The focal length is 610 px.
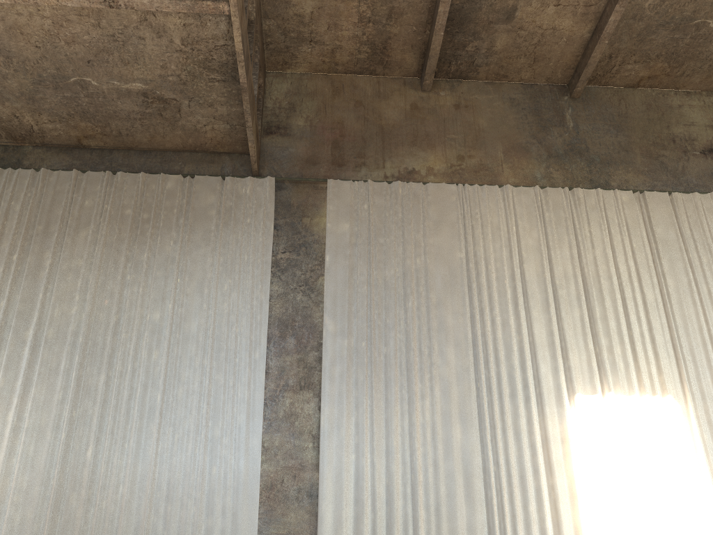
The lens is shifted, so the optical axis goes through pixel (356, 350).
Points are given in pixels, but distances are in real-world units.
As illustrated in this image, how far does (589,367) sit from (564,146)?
494 cm

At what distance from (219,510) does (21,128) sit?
7934 millimetres

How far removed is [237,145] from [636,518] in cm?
952

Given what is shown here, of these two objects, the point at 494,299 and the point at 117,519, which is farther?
the point at 494,299

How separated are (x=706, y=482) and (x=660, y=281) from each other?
363cm

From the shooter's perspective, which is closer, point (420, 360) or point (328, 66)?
point (420, 360)

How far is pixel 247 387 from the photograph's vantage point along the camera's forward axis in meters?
9.80

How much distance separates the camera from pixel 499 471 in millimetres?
9495

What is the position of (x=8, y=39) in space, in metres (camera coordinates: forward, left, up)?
(9.48, 5.40, 4.81)

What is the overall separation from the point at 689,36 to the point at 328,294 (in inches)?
351

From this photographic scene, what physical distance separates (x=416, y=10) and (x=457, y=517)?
9.22 metres

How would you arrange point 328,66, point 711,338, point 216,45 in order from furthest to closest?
point 328,66 → point 711,338 → point 216,45

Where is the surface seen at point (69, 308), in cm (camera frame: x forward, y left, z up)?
(1016, 477, 70)

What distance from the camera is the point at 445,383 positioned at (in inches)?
395

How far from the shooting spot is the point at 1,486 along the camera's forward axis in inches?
352

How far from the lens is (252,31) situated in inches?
414

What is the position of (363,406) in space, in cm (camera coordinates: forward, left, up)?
(976, -12, -90)

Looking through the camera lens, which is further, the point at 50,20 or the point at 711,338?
the point at 711,338

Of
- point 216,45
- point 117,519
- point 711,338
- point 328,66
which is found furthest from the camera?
point 328,66

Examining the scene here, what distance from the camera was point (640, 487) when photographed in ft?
31.4

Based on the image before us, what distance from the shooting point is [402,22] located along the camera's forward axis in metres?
11.8

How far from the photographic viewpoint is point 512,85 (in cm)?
1307

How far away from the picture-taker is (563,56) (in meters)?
12.5
